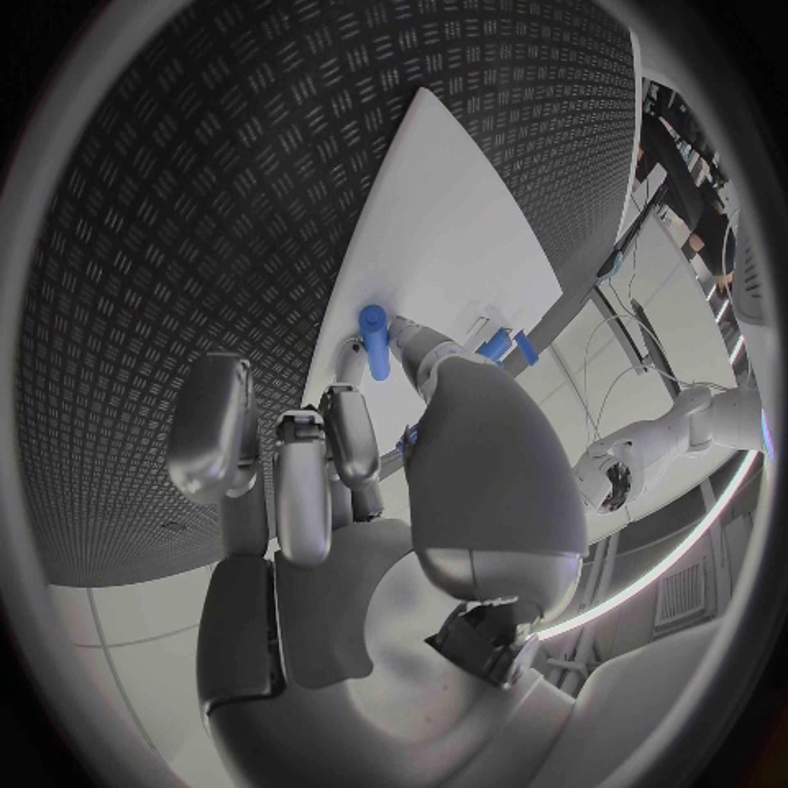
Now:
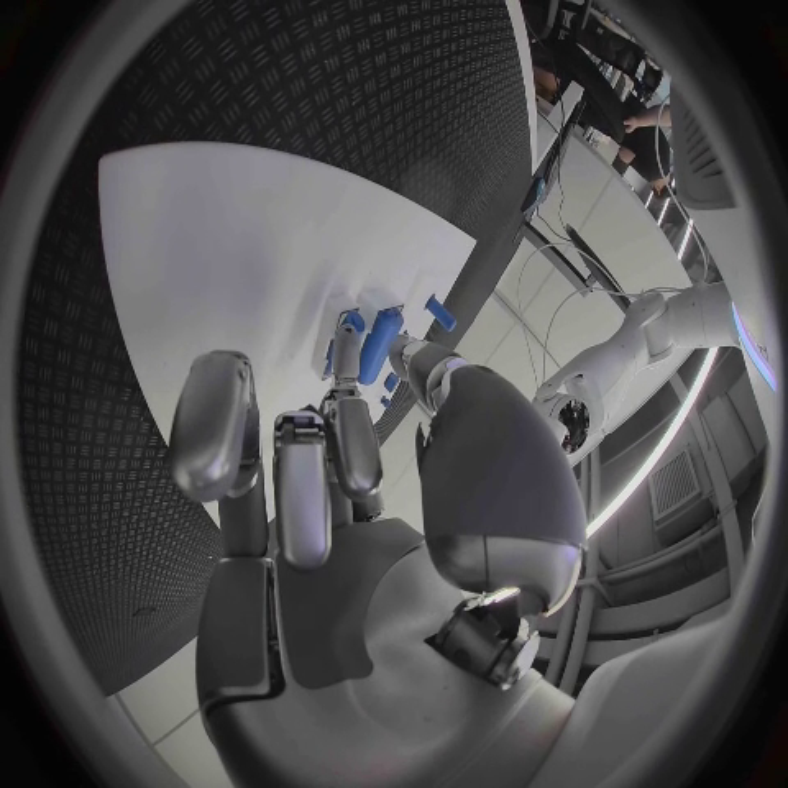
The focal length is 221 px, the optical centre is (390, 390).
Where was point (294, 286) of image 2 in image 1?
[467, 276]
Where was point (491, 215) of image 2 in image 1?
[578, 274]
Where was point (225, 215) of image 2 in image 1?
[466, 200]
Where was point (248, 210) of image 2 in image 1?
[477, 206]
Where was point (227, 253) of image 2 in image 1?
[454, 226]
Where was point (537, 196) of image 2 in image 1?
[614, 266]
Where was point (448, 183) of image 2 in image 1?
[565, 240]
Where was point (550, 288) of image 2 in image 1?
[608, 358]
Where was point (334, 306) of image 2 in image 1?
[475, 305]
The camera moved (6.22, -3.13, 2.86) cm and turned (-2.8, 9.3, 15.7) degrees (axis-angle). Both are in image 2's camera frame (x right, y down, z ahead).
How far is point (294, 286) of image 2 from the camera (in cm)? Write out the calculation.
Same point in image 1: (467, 276)
Lens distortion: too large to triangulate
Depth ≈ 10.8 cm
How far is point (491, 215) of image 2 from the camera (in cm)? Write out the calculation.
Same point in image 1: (578, 274)
Lens distortion: too large to triangulate
Depth ≈ 30.4 cm
